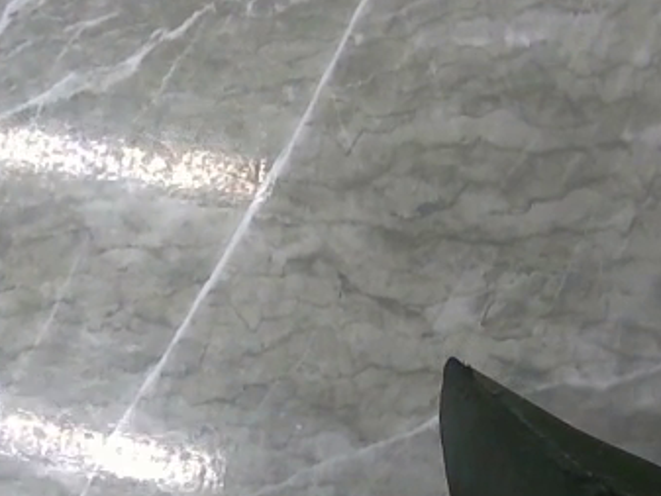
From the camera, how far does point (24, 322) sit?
24.7 cm

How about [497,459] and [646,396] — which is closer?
[497,459]

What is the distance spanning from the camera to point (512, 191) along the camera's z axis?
0.768 ft

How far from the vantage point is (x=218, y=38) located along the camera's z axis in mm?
244

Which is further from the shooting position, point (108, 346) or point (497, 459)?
point (108, 346)

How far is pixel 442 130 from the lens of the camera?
237 mm

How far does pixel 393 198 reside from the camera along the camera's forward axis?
0.779ft

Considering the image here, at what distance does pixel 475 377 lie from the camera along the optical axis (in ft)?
0.442

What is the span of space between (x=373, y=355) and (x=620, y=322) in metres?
0.071

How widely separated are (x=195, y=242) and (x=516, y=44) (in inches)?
4.44

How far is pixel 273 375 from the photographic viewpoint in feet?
0.785

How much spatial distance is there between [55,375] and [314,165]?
109 mm

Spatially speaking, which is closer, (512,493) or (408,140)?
(512,493)

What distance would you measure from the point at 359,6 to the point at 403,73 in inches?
0.96

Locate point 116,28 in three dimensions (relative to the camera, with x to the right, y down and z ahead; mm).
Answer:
(-69, -71, 247)

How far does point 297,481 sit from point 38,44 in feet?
0.542

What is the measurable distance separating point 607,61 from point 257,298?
0.403 feet

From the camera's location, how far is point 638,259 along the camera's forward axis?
231 mm

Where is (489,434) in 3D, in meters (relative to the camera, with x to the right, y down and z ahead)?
(0.024, 0.029, 0.121)

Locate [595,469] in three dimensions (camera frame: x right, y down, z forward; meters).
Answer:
(0.031, 0.027, 0.095)

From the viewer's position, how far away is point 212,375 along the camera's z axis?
24.1 centimetres
